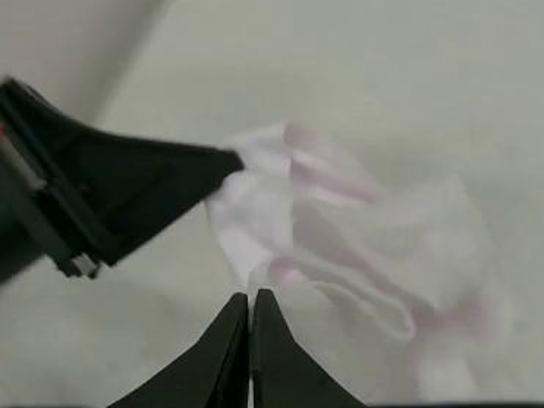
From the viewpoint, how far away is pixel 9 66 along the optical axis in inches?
29.09

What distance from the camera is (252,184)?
0.301m

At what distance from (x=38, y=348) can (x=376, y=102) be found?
434 mm

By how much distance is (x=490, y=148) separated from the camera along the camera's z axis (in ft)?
1.467

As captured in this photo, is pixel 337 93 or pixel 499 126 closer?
pixel 499 126

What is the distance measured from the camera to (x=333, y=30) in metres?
0.590

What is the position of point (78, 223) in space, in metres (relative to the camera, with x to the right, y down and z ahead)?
(-0.091, 0.009, 0.270)

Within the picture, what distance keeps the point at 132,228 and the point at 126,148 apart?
0.040 metres

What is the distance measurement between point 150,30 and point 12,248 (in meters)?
0.554

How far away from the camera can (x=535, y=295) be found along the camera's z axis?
384 millimetres

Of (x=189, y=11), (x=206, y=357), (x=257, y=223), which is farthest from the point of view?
(x=189, y=11)

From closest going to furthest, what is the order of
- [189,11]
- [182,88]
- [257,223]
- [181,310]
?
[257,223] → [181,310] → [182,88] → [189,11]

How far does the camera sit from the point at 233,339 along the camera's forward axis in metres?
0.109

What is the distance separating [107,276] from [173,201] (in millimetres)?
340

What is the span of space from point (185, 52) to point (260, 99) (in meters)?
0.156

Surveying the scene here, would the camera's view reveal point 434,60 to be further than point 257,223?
Yes

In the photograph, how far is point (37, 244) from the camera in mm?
276

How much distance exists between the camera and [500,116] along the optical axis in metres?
0.454

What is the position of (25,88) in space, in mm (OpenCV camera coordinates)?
(-114, -53, 269)

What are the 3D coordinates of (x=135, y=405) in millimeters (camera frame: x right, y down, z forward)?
(-19, 28, 78)

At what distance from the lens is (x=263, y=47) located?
0.634m

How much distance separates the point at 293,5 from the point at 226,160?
389mm

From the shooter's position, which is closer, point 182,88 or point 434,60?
point 434,60
